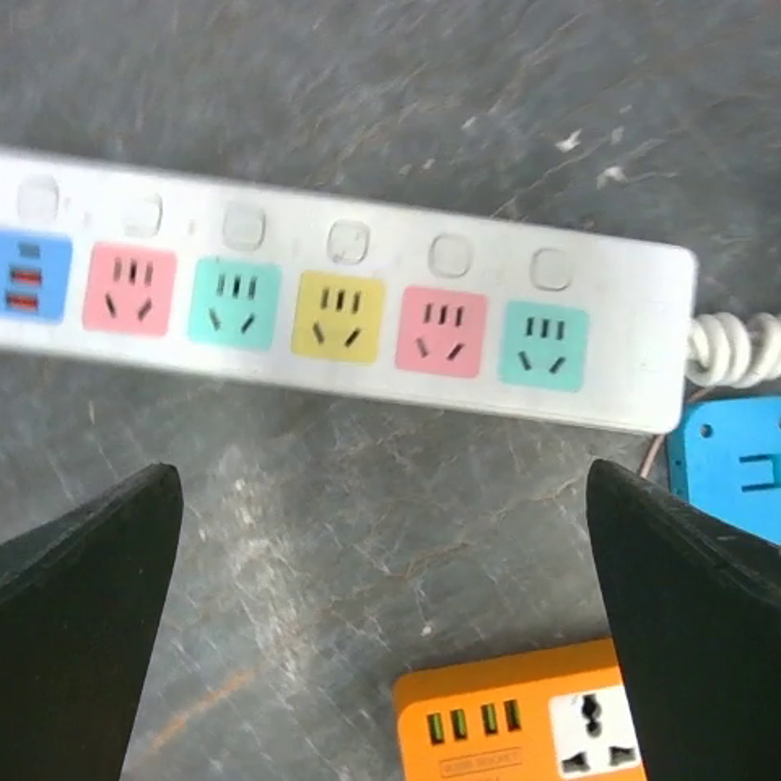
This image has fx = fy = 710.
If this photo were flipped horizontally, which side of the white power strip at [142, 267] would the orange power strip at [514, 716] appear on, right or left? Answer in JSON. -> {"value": "left"}
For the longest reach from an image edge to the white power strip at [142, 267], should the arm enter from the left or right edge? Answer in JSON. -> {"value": "right"}
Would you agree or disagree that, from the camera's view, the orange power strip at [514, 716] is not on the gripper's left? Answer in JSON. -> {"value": "agree"}
